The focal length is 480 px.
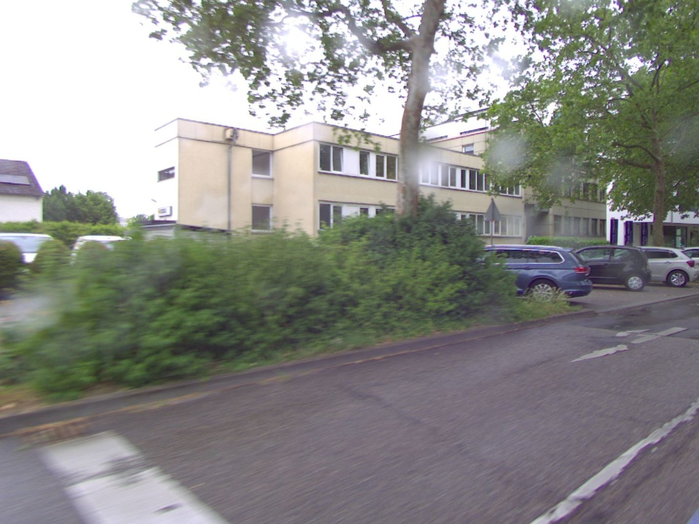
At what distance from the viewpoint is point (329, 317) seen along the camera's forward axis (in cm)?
676

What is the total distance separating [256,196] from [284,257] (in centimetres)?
1935

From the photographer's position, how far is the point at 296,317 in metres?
6.94

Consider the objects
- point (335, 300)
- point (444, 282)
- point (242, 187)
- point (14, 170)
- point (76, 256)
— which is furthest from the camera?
point (14, 170)

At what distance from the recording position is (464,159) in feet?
99.9

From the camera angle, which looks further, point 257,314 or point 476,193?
point 476,193

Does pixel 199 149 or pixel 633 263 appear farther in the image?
pixel 199 149

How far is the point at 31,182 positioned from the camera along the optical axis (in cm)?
4797

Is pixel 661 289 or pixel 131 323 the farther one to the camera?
pixel 661 289

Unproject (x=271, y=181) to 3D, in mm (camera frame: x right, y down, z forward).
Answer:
(-4154, -4146, 25703)

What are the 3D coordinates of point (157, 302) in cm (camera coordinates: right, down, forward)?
(-204, 41, 515)

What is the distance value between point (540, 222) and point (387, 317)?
3348cm

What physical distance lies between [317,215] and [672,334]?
16.9 metres

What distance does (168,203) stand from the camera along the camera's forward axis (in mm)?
23256

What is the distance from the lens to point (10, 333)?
4.59 m

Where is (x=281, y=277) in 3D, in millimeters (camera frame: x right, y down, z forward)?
(-955, 210, 6775)

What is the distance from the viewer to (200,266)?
18.5ft

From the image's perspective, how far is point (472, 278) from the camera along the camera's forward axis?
9220 millimetres

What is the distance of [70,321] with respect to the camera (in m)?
4.96

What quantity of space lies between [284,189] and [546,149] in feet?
41.4

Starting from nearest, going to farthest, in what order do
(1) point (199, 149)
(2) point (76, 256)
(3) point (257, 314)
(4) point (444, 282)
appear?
(3) point (257, 314) → (2) point (76, 256) → (4) point (444, 282) → (1) point (199, 149)

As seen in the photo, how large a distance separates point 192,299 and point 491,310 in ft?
18.3

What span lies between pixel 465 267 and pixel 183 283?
17.3ft
